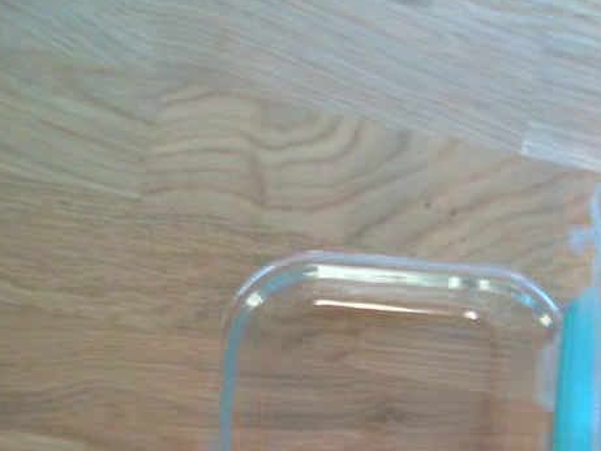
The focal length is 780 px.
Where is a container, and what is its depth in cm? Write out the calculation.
Position in the image: (387, 417)
Edge pixels: (220, 402), (552, 421)
Apparent size = √((552 − 220)² + (421 − 402)²) = 333 px
True size ≈ 13.9 cm
Distance from the camera = focal length × true size / apparent size = 780 × 13.9 / 333 = 32.6 cm
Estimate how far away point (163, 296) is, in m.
0.321
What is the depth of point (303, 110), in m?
0.324
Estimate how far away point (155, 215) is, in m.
0.320
